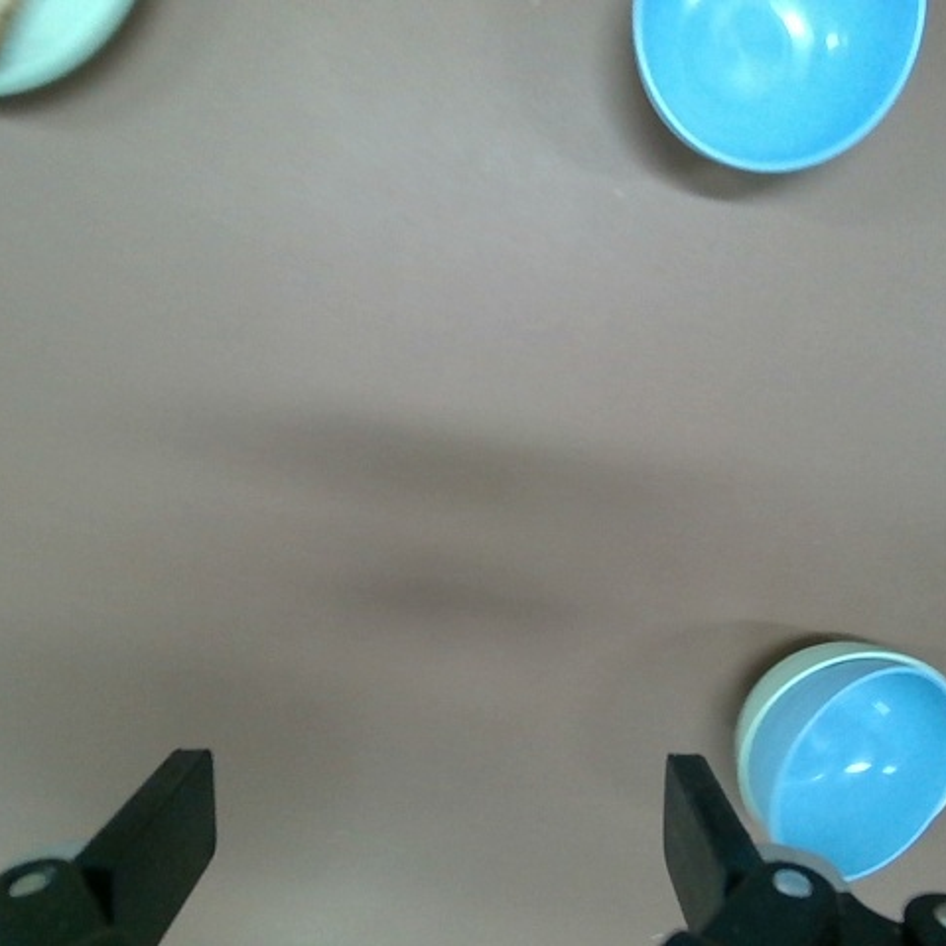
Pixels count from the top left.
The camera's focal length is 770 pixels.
How much do I need to move up or down, in my own frame, to center the gripper on the blue bowl at <767, 83> in metres? No need to be exact.
0.25 up

What distance along the pointing axis separates the jaws from the blue bowl at <767, 83> in metres? No need to be exact.
0.25

how far sideways is the blue bowl at <767, 83> from the tool tip
Answer in metres. No need to be exact.
0.15 to the right

